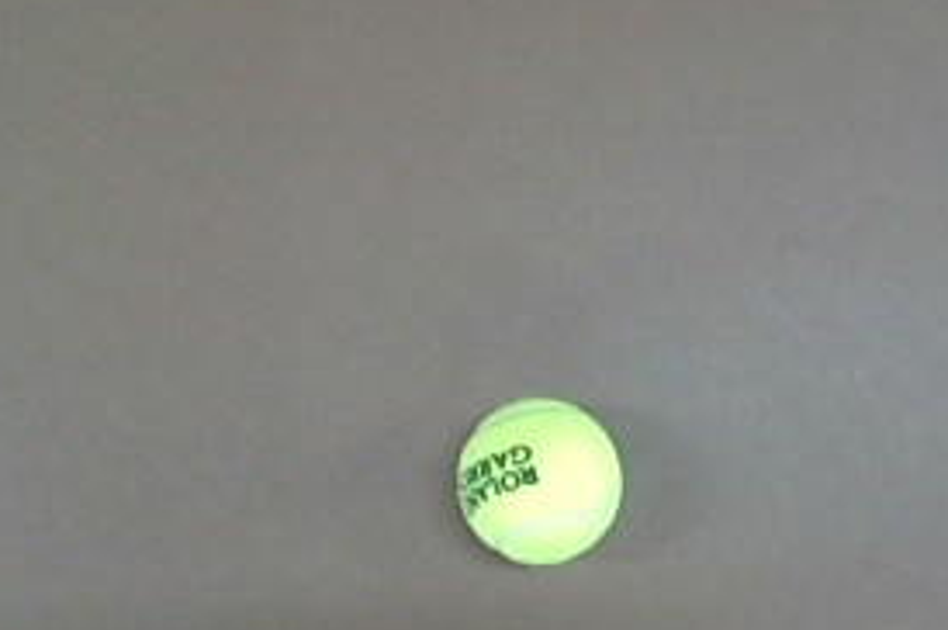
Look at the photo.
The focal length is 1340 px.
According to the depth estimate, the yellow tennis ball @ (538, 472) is 0.525 meters from the camera.
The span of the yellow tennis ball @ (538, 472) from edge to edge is 0.065 meters.
